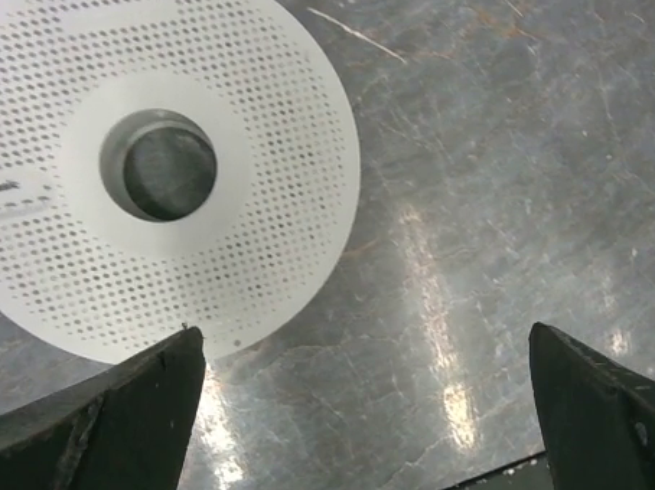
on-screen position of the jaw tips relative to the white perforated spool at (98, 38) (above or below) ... below
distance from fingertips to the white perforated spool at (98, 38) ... 210 millimetres
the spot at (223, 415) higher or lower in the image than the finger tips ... lower
